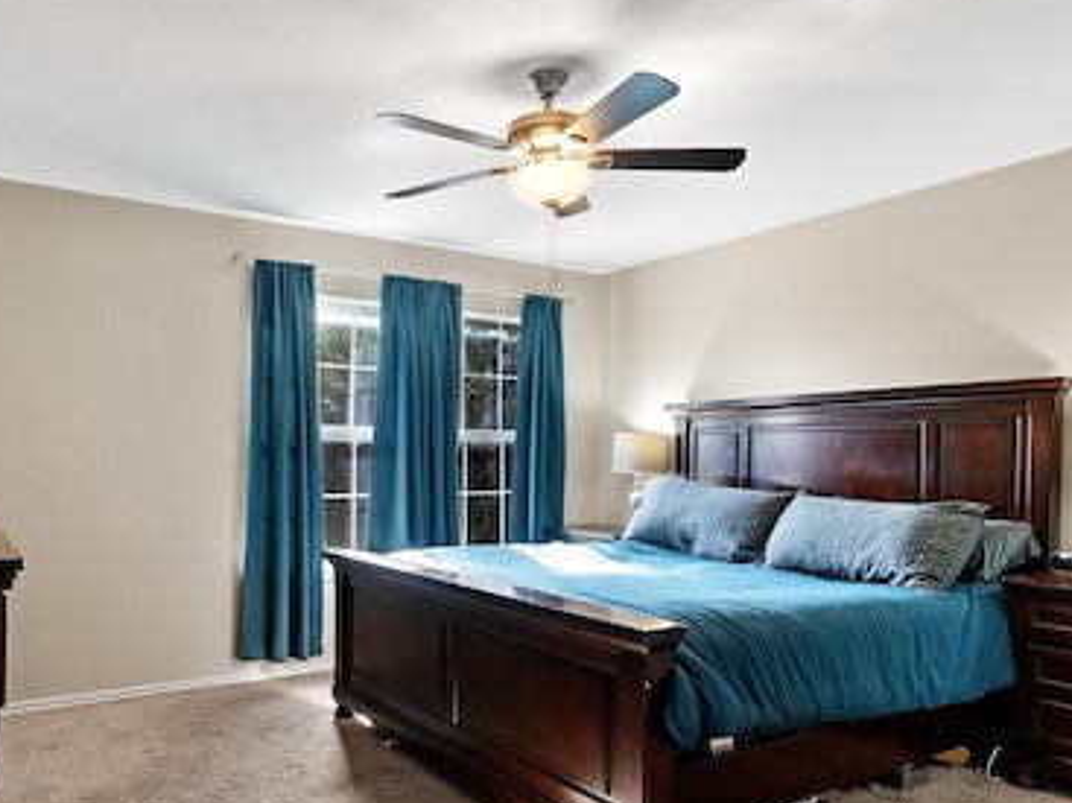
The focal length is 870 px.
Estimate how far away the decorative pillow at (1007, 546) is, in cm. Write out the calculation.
Opposite edges: (970, 557), (1042, 557)
Actual size ≈ 28.1 cm
Size in the image = 1042 - 970 = 72 px
Depth = focal length × actual size / size in the image = 870 × 28.1 / 72 = 339.5 cm
